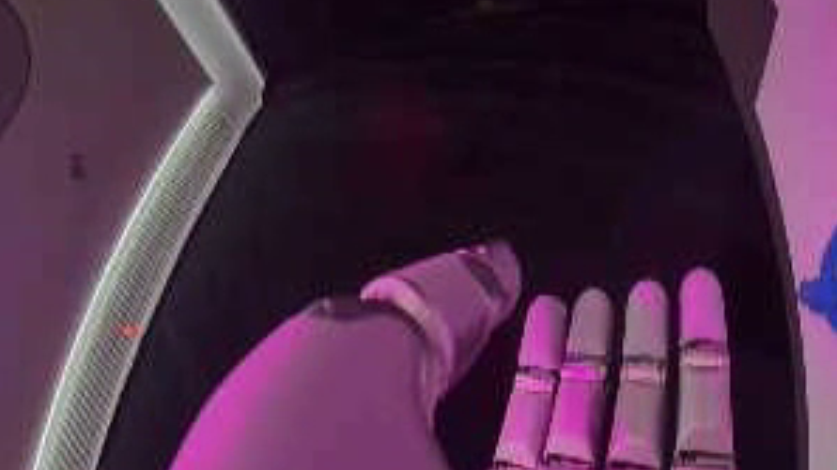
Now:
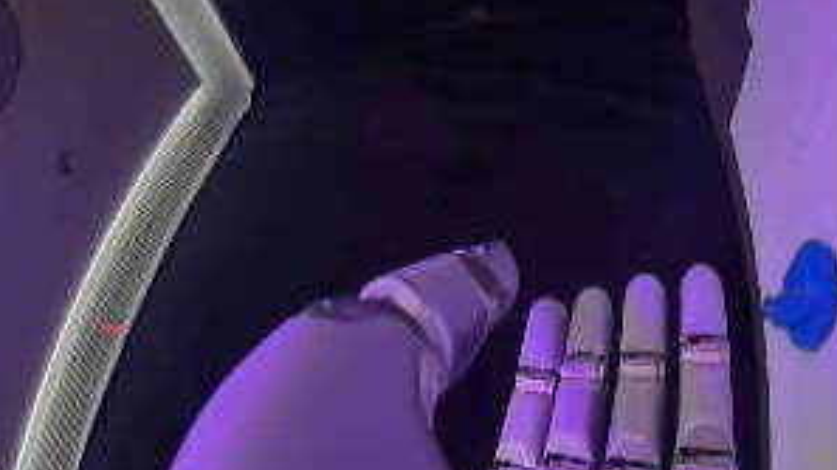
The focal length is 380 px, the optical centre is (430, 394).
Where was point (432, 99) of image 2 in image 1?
[444, 91]
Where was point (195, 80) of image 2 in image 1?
[207, 80]
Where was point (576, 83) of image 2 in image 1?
[590, 70]
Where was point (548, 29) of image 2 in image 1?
[560, 17]
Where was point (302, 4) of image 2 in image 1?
[311, 1]
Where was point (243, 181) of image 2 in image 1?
[256, 180]
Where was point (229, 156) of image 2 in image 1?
[241, 155]
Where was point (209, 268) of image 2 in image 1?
[223, 267]
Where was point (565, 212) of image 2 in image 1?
[582, 201]
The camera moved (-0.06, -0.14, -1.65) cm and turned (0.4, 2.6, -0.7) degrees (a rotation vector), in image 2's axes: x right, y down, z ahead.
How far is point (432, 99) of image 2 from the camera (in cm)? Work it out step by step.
Same point in image 1: (444, 91)
Lens distortion: too large to triangulate
Depth by eye ~ 105.0 cm
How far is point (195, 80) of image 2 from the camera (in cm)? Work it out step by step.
Same point in image 1: (207, 80)
Lens distortion: too large to triangulate
Depth by eye ~ 127.2 cm
